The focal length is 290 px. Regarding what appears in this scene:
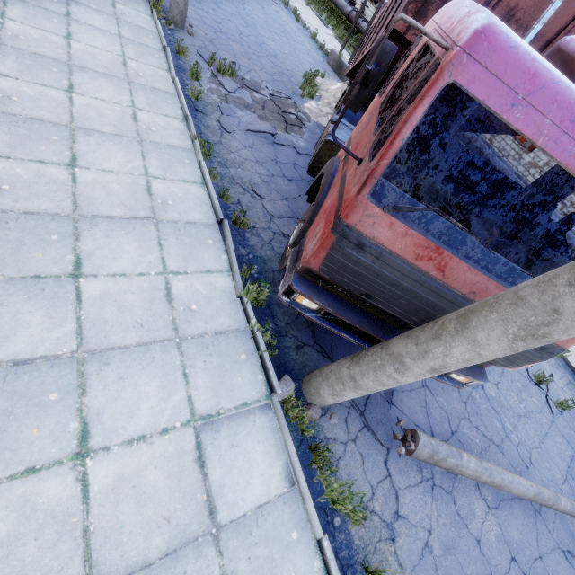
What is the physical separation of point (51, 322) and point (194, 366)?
1575 millimetres

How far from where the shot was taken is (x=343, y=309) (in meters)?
3.23

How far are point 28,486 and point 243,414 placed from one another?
1944mm

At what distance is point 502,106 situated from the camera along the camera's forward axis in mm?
1991

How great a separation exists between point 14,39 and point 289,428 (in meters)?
8.25

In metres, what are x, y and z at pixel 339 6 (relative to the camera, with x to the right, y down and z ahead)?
(3.79, -20.60, 21.09)

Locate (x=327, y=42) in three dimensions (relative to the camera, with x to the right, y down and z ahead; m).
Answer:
(2.35, -14.38, 16.89)

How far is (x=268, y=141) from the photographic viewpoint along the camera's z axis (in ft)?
24.2

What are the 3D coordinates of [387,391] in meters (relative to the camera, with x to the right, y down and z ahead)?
(1.62, 1.67, 4.64)

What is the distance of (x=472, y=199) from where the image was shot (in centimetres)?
405

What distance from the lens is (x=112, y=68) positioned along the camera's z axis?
6113mm

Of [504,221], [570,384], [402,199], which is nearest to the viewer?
[402,199]

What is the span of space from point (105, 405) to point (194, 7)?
44.2 feet

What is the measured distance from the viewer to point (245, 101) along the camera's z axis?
8062mm

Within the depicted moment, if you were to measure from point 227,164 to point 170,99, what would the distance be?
7.10ft

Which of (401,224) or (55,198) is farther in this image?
(55,198)

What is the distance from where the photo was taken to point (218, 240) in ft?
15.8

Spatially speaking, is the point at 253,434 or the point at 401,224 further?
the point at 253,434

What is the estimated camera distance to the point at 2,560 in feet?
7.06

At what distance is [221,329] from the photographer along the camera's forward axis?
396 centimetres

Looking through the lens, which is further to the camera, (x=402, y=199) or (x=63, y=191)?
(x=63, y=191)

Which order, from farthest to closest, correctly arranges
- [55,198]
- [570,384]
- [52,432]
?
[570,384] → [55,198] → [52,432]

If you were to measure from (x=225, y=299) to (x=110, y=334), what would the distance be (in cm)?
152
